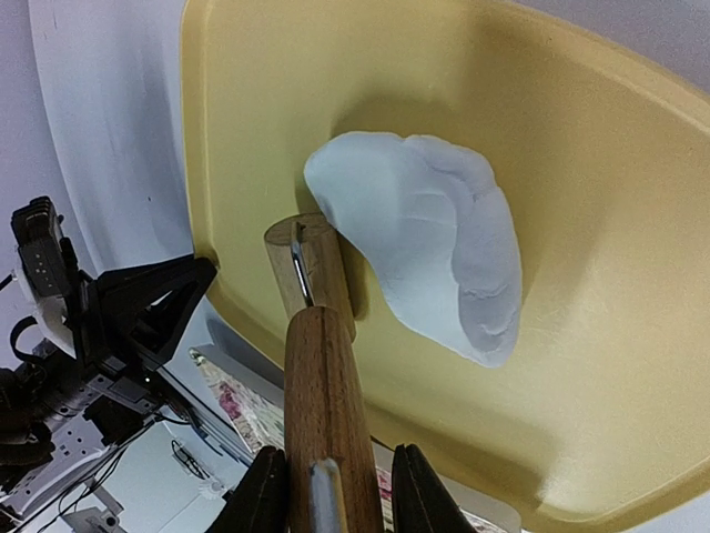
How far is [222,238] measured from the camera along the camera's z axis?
0.771 ft

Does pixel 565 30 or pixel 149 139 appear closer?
pixel 565 30

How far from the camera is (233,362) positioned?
29.1 centimetres

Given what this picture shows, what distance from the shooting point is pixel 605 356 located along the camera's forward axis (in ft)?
0.384

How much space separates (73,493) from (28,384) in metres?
0.734

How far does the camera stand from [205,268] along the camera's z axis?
247mm

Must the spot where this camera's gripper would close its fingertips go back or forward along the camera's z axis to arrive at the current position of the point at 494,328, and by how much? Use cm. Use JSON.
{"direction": "forward", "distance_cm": 2.2}

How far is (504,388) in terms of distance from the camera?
0.507ft

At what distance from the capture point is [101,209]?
1.291ft

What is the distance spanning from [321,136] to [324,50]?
3.5 centimetres

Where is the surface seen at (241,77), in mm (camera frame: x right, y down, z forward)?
(-49, -88, 158)

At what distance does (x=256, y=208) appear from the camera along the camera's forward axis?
197 mm

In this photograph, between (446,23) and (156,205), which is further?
(156,205)

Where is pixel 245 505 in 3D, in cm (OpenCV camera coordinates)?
(-2.0, 4.6, 6.3)

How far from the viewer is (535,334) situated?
132mm

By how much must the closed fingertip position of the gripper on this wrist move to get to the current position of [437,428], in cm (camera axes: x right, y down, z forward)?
(4.8, 3.8, 10.3)

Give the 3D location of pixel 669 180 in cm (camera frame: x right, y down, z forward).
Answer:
(9.1, -2.5, 8.0)

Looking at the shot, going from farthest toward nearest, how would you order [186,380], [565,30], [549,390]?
1. [186,380]
2. [549,390]
3. [565,30]

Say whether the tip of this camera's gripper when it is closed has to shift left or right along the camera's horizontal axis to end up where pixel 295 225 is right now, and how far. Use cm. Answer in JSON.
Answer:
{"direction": "left", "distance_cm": 2.3}

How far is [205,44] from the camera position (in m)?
0.161

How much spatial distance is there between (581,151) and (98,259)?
0.637 meters

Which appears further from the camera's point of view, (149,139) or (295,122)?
(149,139)

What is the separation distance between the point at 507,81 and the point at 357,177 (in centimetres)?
5.7

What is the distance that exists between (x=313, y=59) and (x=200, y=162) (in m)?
0.104

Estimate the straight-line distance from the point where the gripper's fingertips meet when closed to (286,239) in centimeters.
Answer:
8.4

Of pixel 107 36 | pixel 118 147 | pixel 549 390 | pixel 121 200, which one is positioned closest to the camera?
pixel 549 390
